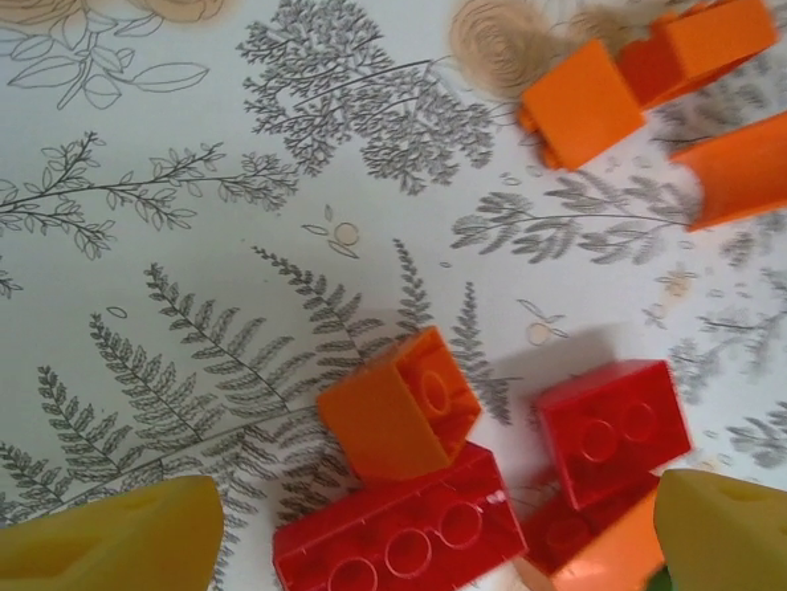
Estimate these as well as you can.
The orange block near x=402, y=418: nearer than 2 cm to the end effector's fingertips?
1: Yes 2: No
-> 2: No
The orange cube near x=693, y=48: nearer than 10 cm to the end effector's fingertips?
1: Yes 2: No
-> 2: No
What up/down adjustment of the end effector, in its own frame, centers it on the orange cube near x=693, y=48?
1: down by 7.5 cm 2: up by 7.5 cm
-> 2: up by 7.5 cm
